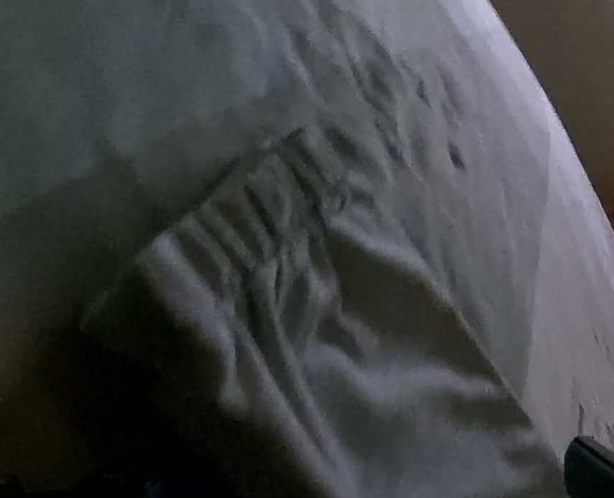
For this image, is the camera closer to the surface at (553,392) or not, when compared with the surface at (348,446)?
A: Yes
B: No
B
Estimate the camera's range to the surface at (106,143).
A: 10 centimetres
B: 16 centimetres
B
How far back from the lens is the surface at (317,174)?
A: 79 centimetres
B: 38 centimetres
C: 9 centimetres
D: 19 centimetres
D
